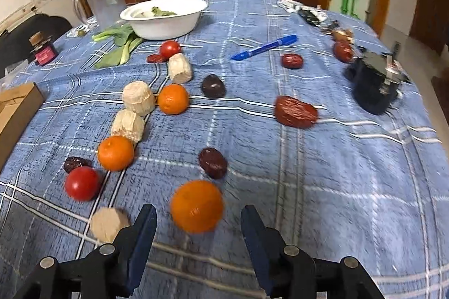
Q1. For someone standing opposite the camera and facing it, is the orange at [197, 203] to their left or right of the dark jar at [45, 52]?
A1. left

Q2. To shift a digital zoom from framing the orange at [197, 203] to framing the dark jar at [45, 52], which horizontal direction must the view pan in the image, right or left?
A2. left

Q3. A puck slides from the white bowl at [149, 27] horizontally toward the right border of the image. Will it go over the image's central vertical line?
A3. yes

